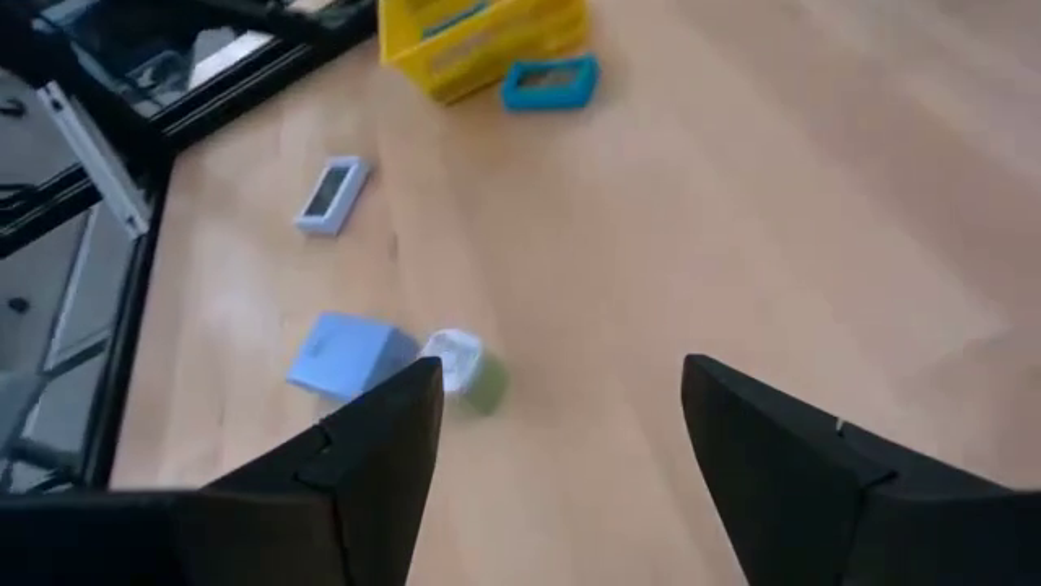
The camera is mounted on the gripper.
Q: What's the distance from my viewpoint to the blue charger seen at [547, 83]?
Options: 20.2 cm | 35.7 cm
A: 35.7 cm
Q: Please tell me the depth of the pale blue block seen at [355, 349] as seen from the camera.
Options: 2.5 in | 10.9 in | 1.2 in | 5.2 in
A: 10.9 in
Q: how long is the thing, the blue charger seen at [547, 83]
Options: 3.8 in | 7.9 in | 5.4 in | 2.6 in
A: 2.6 in
